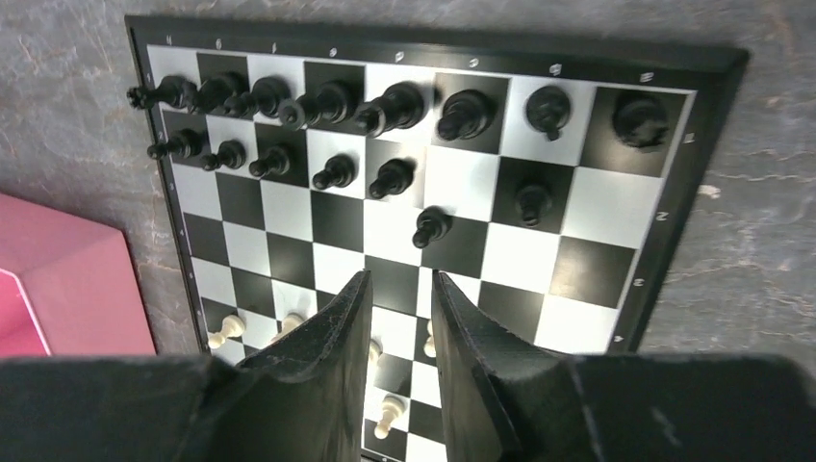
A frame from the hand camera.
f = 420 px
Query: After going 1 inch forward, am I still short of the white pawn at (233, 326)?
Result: Yes.
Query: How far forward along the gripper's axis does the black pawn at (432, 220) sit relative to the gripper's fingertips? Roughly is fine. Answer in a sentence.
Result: That'd be 2 inches.
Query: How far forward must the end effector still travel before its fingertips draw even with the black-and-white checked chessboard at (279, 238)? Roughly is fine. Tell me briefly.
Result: 3 inches from the fingertips.
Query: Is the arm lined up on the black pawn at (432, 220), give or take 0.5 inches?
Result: No.
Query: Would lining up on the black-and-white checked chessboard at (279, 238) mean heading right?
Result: No.
